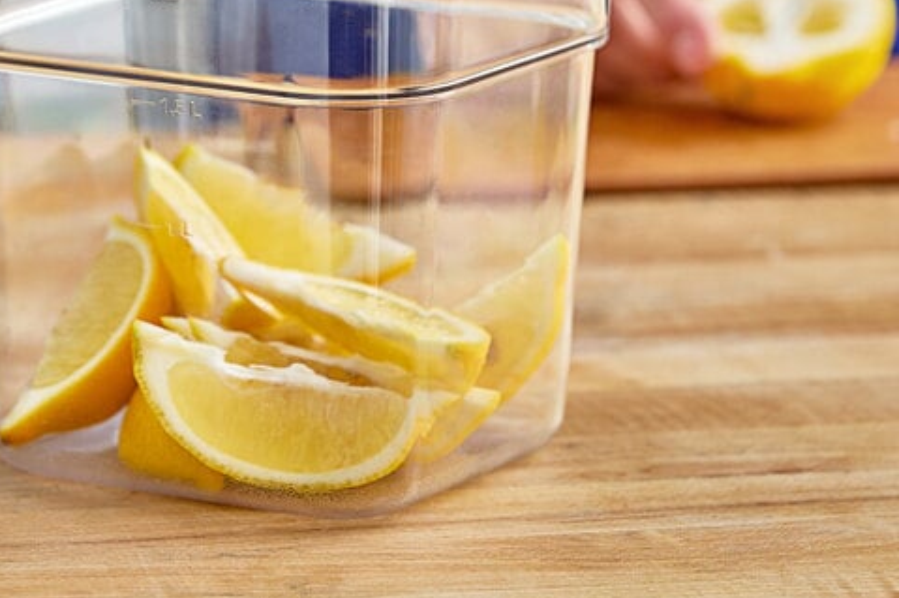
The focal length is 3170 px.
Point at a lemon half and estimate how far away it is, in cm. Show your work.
Pixel: (798, 40)
Endpoints: (704, 75), (894, 15)
Size in pixels = √((894 − 704)² + (75 − 15)²) = 199 px
Actual size ≈ 7.4 cm
Depth = focal length × actual size / size in pixels = 3170 × 7.4 / 199 = 117.9 cm
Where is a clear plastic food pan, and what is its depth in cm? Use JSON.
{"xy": [276, 164], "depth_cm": 82.9}
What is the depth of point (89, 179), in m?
0.867
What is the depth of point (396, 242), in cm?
81.4
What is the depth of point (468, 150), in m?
0.837
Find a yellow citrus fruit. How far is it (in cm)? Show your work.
Pixel: (273, 417)
Endpoints: (137, 379), (404, 454)
Size in pixels = √((404 − 137)² + (454 − 379)²) = 277 px
Actual size ≈ 7.0 cm
Depth = focal length × actual size / size in pixels = 3170 × 7.0 / 277 = 80.1 cm
